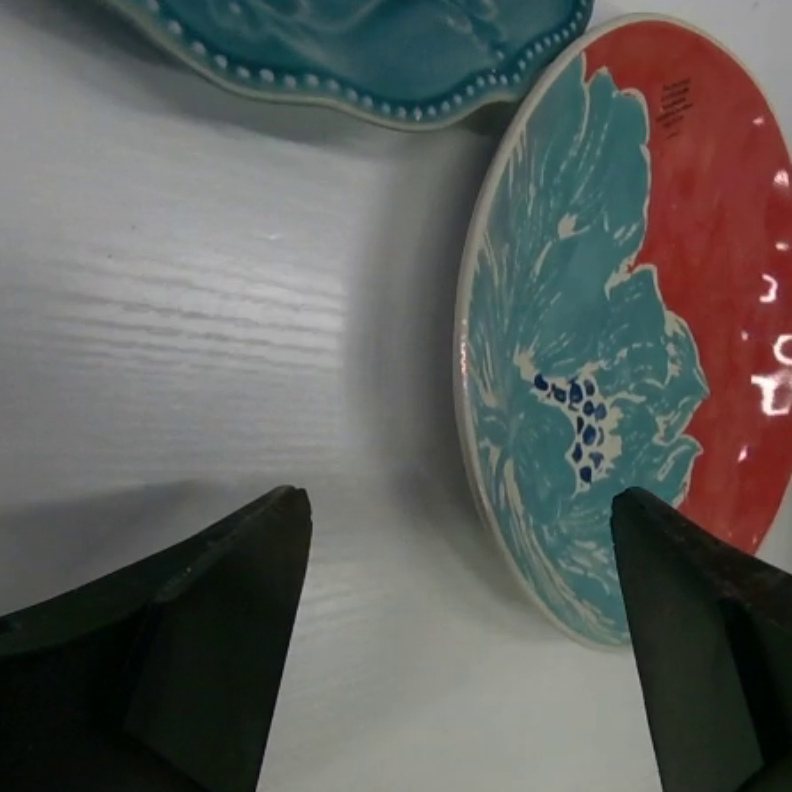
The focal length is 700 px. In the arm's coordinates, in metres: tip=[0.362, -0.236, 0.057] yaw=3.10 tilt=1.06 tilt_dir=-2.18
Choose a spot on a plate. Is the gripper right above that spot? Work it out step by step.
Plate: pixel (634, 311)
Going straight down, the gripper lands at: (348, 483)
Gap right in the picture ≈ 0.111 m
Gap up in the picture ≈ 0.051 m
Picture right, in the arm's axes = (cos(yaw), sin(yaw)) = (cos(3.10), sin(3.10)) = (-0.999, 0.042)
Picture up, in the arm's axes = (-sin(yaw), cos(yaw)) = (-0.042, -0.999)
Move = gap right × picture right + gap up × picture up = 0.111 × (-0.999, 0.042) + 0.051 × (-0.042, -0.999) = (-0.113, -0.046) m
New position = tip + move = (0.362, -0.236) + (-0.113, -0.046) = (0.249, -0.282) m
Distance to move = √((-0.113)² + (-0.046)²) = 0.122 m
Lined up (within 0.02 m)? 0.122 ≥ 0.02, so no
